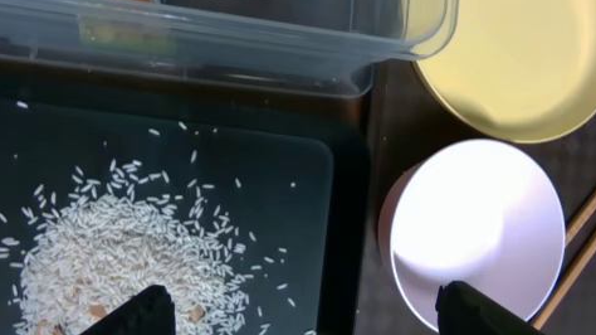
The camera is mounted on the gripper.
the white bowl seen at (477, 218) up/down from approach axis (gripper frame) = 9.1 cm down
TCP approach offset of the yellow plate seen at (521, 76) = 22.9 cm
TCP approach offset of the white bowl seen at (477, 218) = 17.0 cm
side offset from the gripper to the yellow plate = 16.3 cm to the right
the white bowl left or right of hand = right
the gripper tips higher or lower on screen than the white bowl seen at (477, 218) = lower
